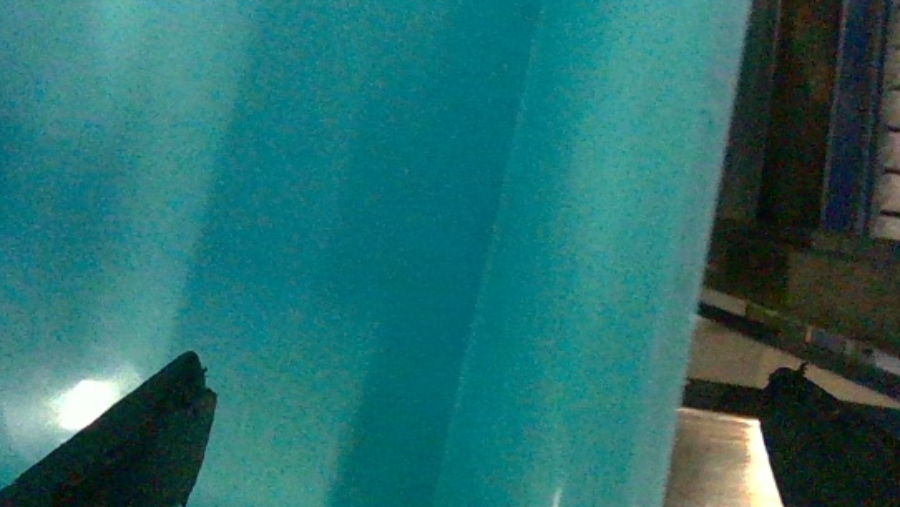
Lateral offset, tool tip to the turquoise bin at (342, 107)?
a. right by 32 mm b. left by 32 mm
b
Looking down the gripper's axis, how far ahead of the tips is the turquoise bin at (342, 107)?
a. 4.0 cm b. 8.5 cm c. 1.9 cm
b
